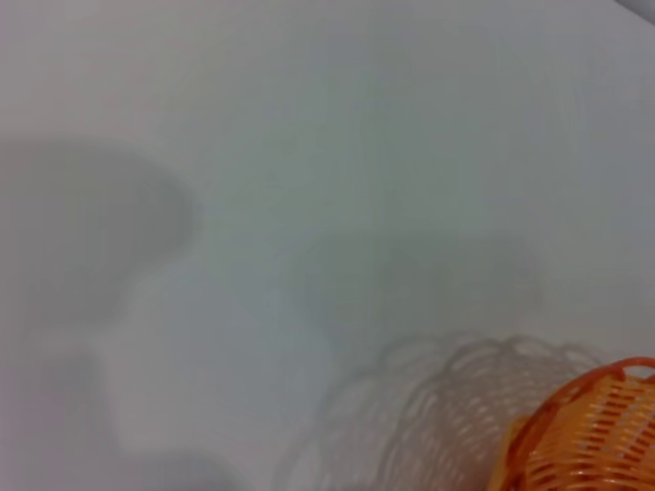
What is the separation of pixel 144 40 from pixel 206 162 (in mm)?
42

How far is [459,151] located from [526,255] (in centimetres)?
5.3

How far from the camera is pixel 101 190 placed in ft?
0.57

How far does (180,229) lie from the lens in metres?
0.18

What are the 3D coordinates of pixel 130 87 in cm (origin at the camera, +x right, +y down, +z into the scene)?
(-5.6, -4.8, 18.6)

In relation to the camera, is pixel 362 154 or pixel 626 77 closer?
pixel 362 154

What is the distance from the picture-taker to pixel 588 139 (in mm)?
316

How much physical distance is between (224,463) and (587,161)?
23.4 centimetres

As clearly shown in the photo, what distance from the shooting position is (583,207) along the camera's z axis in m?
0.30

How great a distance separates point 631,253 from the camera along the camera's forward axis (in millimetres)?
310

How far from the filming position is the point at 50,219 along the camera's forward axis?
0.545ft

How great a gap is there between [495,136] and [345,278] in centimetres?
11.2

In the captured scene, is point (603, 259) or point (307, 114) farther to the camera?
point (603, 259)

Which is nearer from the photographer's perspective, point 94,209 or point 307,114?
point 94,209

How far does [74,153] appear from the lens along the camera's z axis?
17.3 centimetres

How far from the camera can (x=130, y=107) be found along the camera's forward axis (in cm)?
18.5

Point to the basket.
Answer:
(588,431)

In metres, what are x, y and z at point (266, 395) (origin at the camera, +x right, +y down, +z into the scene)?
(-0.016, 0.044, 0.185)
